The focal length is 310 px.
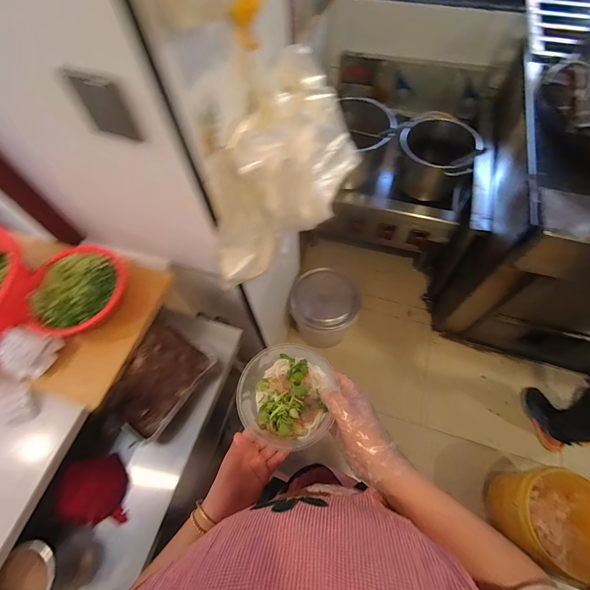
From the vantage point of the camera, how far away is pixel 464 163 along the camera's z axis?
1187mm

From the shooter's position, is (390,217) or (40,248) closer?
(40,248)

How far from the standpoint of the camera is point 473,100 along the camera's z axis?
1.43 meters

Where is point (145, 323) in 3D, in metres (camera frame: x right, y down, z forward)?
(-0.324, 0.061, 0.672)

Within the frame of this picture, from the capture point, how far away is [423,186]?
53.78 inches

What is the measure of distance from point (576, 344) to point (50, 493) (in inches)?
68.28

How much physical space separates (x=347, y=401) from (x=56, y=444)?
0.55 metres

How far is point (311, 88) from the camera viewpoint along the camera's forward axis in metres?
0.57

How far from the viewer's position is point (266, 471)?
0.45 meters

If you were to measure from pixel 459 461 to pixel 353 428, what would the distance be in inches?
46.13

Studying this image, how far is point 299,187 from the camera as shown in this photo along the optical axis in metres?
0.59

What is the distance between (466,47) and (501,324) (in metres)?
1.23

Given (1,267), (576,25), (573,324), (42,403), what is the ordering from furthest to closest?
(573,324)
(576,25)
(1,267)
(42,403)

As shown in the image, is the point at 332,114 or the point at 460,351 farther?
the point at 460,351

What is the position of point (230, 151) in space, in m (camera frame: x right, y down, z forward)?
(-0.110, -0.245, 0.532)

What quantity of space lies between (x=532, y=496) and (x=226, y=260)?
1302 mm

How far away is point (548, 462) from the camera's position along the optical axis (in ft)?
4.05

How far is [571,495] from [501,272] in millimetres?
764

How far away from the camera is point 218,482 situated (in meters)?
0.40

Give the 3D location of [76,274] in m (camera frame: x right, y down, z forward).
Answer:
(-0.472, -0.044, 0.672)

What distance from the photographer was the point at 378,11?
1.39 metres

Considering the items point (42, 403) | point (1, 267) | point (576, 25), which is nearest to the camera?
point (42, 403)

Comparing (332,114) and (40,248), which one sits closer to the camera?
(332,114)
